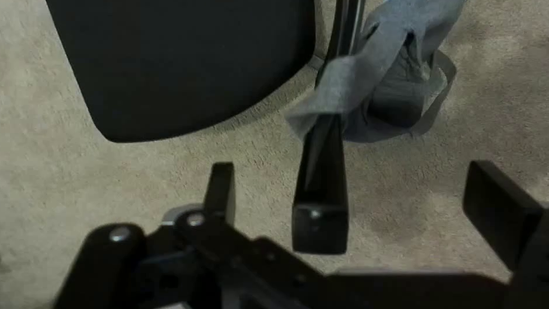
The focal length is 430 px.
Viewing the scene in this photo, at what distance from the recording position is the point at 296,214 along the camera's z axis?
0.649 feet

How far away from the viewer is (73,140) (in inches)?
55.08

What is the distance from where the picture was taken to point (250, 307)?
10.1 centimetres

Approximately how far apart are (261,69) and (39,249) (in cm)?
141.8

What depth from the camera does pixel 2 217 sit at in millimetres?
1631

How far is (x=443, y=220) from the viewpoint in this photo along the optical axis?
1107 mm

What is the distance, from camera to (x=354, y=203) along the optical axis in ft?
3.840

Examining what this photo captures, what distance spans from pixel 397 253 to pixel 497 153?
0.374 metres

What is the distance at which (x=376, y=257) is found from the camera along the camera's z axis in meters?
1.206

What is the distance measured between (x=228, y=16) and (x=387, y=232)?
787mm

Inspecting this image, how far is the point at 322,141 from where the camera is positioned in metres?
0.233

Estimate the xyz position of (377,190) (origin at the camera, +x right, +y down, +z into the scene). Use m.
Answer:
(0.274, 0.096, 1.137)

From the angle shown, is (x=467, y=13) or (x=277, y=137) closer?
(x=467, y=13)

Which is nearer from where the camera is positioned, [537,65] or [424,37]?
[424,37]

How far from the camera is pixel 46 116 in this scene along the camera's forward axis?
54.98 inches

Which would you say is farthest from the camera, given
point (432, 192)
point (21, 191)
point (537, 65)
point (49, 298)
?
point (49, 298)

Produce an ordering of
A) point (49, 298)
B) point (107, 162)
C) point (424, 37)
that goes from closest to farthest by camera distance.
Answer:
1. point (424, 37)
2. point (107, 162)
3. point (49, 298)

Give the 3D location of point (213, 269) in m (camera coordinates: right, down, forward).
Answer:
(-0.014, 0.026, 0.100)

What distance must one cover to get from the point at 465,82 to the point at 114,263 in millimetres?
1021

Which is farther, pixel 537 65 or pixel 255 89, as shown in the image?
pixel 537 65

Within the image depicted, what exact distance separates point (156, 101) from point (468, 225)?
2.732 ft

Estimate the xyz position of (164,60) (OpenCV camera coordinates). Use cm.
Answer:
(-17.1, -14.7, 66.1)

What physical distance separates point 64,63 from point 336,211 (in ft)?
4.369
